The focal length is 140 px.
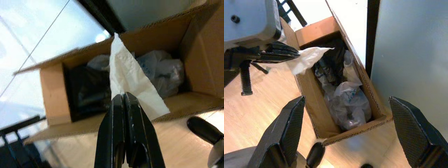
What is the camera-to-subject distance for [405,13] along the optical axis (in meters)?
0.205

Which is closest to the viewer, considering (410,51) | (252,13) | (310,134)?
(252,13)

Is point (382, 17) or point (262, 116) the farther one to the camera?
point (262, 116)

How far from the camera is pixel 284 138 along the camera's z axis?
0.229 ft

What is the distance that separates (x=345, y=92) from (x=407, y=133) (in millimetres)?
461

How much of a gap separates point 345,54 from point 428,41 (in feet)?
1.147

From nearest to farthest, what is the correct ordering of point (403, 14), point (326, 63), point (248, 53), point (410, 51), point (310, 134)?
1. point (248, 53)
2. point (403, 14)
3. point (410, 51)
4. point (326, 63)
5. point (310, 134)

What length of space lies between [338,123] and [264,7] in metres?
0.507

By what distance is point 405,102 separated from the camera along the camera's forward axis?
9.5 centimetres

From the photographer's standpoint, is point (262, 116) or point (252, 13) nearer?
point (252, 13)

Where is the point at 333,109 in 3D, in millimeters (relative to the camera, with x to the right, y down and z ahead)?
(-9, 105, 552)

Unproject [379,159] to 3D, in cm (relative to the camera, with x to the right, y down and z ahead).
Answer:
(19.4, 34.4, 62.3)

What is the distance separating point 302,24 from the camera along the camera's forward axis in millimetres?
819

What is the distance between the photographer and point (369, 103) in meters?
0.529

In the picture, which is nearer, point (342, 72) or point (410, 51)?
point (410, 51)

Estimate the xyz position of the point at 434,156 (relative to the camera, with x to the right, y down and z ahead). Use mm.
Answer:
(47, 35, 67)

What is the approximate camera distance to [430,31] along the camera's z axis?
0.202 meters

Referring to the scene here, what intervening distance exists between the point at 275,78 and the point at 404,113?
0.889 m

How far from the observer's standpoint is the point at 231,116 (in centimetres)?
84.5

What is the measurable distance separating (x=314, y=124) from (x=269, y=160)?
28.4 centimetres

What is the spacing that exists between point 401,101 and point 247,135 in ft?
3.012

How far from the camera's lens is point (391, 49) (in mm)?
297

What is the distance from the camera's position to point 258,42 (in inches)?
4.85
